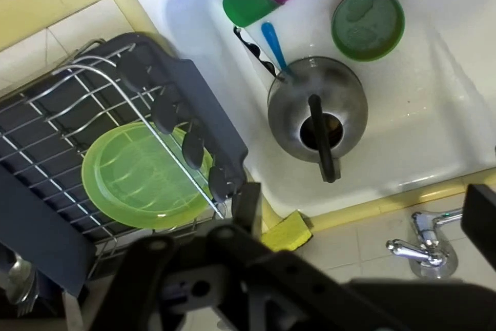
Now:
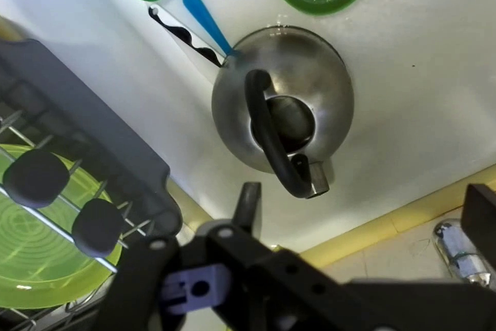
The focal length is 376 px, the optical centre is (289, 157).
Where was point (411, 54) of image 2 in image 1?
[409, 92]
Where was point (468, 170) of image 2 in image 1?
[431, 180]
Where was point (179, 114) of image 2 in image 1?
[243, 108]
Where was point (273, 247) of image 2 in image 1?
[292, 211]
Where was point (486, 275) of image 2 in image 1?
[436, 241]
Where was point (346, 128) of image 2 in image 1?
[358, 137]
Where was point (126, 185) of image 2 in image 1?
[218, 156]
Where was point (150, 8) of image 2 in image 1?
[235, 27]
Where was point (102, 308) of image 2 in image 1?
on the gripper
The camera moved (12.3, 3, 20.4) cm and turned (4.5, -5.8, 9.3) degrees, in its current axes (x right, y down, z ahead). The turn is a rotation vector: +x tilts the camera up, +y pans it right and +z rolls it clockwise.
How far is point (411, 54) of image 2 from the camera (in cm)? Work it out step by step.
In image 1: (409, 92)
Lens distortion: small
Corrected for the turn = (409, 92) rotated by (-4.5, 5.8, -9.3) degrees = (440, 98)
Disparity in y = 98 − 54 = 44 px
Pixels from centre = 98 − 157 = -59 px
Depth = (focal length × move down − pixels from centre × move ahead) ÷ disparity = (376 × 3 − (-59) × 20.4) ÷ 44 = (1128 − (-1203.6)) ÷ 44 = 2331.6 ÷ 44 = 53.0 cm
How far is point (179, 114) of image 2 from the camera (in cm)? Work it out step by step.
In image 1: (243, 108)
Lens distortion: small
Corrected for the turn = (243, 108) rotated by (-4.5, 5.8, -9.3) degrees = (276, 143)
Disparity in x = 276 − 179 = 97 px
Pixels from centre = 276 − 289 = -13 px
Depth = (focal length × move right − pixels from centre × move ahead) ÷ disparity = (376 × 12.3 − (-13) × 20.4) ÷ 97 = (4624.8 − (-265.2)) ÷ 97 = 4890 ÷ 97 = 50.4 cm
